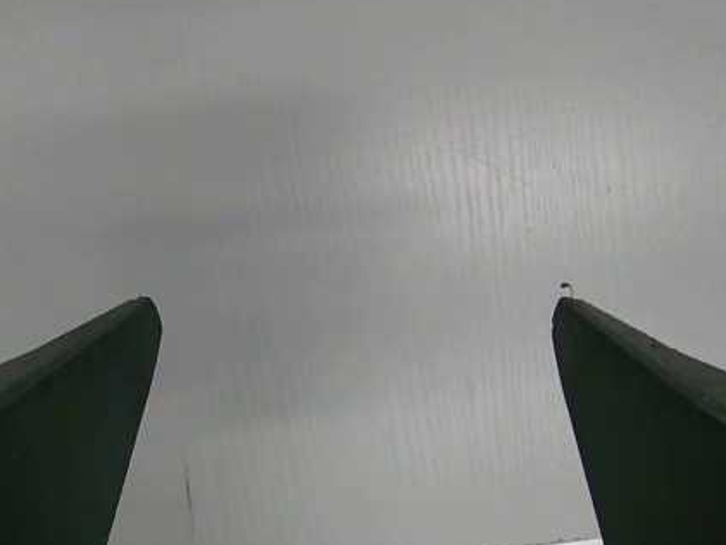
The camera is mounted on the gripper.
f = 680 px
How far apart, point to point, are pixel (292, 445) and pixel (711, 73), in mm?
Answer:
243 millimeters
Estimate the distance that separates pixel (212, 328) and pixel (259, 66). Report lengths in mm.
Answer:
114 millimeters
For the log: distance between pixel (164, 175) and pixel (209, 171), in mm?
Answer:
19 millimeters
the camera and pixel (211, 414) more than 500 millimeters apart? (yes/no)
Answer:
no
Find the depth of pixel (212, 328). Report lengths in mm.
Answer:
292 millimeters
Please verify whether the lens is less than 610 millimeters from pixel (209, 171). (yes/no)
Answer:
yes
